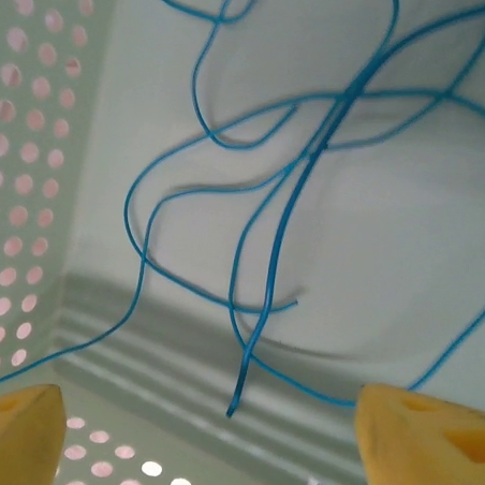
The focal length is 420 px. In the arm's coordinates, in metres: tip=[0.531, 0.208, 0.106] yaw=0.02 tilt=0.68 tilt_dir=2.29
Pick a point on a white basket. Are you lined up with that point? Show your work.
White basket: pixel (54, 86)
Going straight down, the gripper lands at: (307, 343)
Offset right in the image ≈ -0.103 m
Offset up in the image ≈ 0.112 m
Image right, in the arm's axes = (cos(yaw), sin(yaw)) = (cos(0.02), sin(0.02)) = (1.000, 0.020)
Image up, in the arm's axes = (-sin(yaw), cos(yaw)) = (-0.020, 1.000)
Move = offset right * image right + offset up * image up = -0.103 * (1.000, 0.020) + 0.112 * (-0.020, 1.000) = (-0.105, 0.110) m
Goal = tip + move = (0.531, 0.208) + (-0.105, 0.110) = (0.426, 0.318) m
Distance to move = sqrt((-0.105)^2 + 0.110^2) = 0.152 m
Lined up (within 0.02 m)? 0.152 >= 0.02, so no
